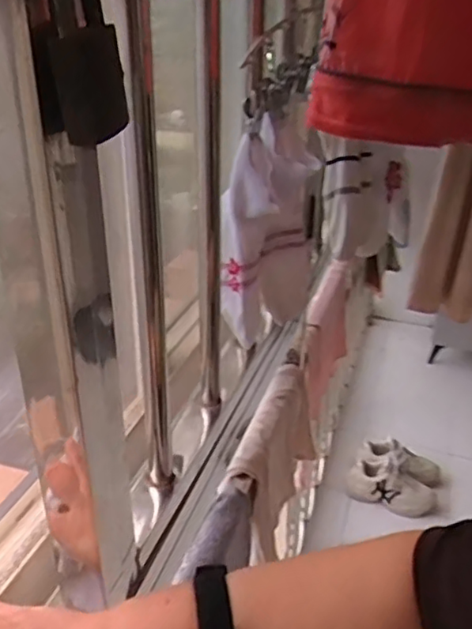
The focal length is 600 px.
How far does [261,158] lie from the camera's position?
1.916ft

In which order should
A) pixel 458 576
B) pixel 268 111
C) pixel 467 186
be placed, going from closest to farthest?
pixel 458 576
pixel 268 111
pixel 467 186

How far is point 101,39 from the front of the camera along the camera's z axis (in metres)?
0.273

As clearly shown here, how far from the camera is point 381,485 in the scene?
1877 millimetres

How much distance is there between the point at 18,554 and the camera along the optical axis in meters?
0.475

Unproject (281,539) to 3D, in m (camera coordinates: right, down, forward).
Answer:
(0.110, 0.549, 1.475)

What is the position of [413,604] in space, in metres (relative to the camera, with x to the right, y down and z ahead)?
(0.107, 0.175, 0.367)

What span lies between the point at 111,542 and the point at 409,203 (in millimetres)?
1676

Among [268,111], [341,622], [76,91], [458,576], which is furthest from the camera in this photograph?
[268,111]

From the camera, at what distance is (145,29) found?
14.31 inches

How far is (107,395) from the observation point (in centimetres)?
37.0

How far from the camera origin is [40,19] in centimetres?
24.0

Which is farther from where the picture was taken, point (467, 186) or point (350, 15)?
point (467, 186)

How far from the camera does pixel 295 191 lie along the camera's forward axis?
2.028 feet

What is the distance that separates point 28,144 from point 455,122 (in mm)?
273

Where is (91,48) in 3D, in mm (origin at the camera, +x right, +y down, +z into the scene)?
(-64, -118, 263)

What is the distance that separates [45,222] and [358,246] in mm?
605

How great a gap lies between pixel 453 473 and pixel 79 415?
6.041ft

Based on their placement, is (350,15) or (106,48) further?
(350,15)

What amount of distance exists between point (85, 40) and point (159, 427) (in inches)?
13.25

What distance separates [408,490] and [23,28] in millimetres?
1871

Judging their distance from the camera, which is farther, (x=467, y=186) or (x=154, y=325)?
(x=467, y=186)

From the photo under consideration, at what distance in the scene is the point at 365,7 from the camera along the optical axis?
33.0 centimetres
